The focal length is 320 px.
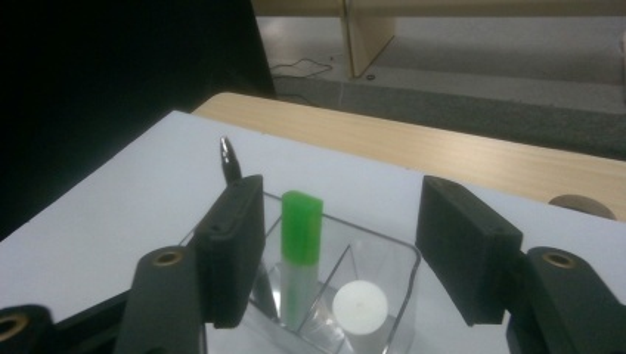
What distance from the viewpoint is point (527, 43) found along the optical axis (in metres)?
1.748

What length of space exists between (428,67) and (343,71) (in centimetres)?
48.3

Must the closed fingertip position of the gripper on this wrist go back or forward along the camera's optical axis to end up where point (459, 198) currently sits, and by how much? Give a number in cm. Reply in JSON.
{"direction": "back", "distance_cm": 2.7}

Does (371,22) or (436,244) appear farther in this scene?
(371,22)

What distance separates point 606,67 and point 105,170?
199.5cm

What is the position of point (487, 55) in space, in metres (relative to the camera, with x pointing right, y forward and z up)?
(0.956, 1.739, 0.665)

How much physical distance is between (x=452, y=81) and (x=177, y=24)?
1.303 metres

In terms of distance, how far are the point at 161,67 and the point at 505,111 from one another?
1.362 m

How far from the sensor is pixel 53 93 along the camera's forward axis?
0.696 m

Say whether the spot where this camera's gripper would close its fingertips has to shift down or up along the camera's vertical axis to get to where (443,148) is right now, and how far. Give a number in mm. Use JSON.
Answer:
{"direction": "up", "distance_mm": 41}

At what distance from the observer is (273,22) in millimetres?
2727

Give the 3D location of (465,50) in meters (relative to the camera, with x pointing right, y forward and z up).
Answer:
(0.872, 1.816, 0.719)

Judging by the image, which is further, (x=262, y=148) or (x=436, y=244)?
(x=262, y=148)

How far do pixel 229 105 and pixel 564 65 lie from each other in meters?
1.738

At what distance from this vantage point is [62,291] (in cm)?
31.1

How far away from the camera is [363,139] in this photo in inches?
16.45

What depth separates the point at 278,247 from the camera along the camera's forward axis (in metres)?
0.197

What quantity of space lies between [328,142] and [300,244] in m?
0.257

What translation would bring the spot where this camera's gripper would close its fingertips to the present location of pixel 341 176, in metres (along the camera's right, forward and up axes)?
(0.023, 0.237, 0.007)

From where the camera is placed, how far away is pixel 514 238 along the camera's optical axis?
0.069 metres

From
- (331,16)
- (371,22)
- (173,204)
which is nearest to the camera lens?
(173,204)

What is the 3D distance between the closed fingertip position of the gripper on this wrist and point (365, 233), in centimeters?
6.8

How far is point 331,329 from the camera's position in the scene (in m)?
0.161

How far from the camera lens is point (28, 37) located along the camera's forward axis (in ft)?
2.124

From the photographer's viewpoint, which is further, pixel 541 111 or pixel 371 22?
pixel 371 22

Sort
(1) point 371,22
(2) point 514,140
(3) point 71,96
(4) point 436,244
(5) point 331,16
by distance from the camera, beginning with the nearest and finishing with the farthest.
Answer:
1. (4) point 436,244
2. (3) point 71,96
3. (2) point 514,140
4. (5) point 331,16
5. (1) point 371,22

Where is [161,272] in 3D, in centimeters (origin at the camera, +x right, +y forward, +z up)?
(-3.0, 6.3, -1.9)
